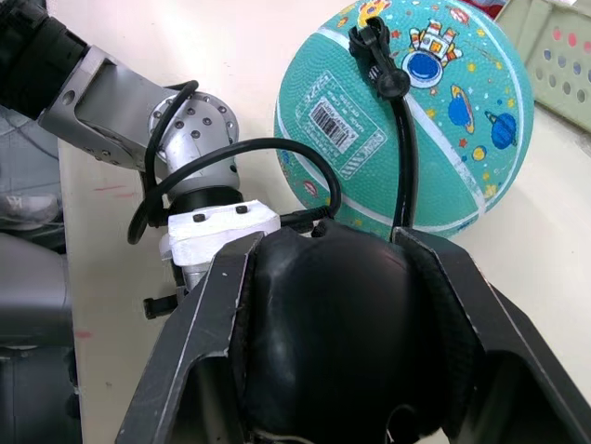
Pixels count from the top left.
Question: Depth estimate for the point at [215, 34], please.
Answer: 45.1 centimetres.

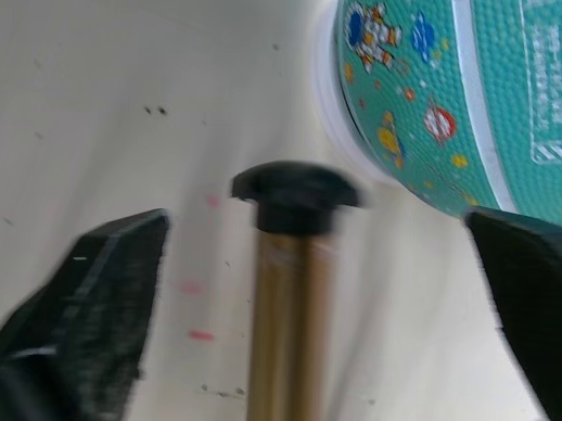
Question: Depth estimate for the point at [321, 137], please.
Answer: 21.5 centimetres.

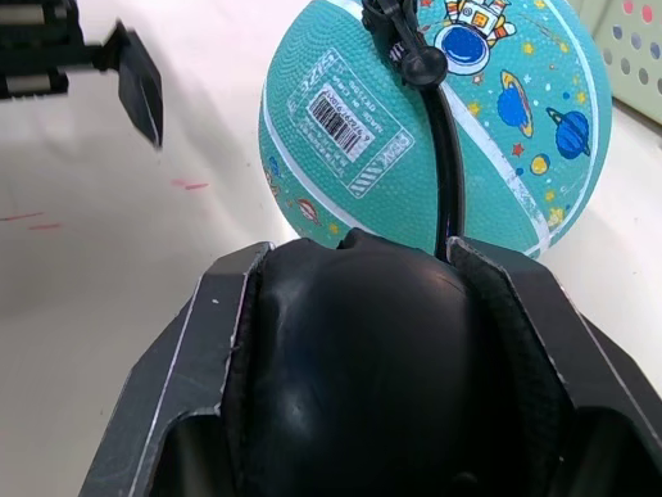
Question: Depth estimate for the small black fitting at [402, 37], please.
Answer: 17.5 centimetres.

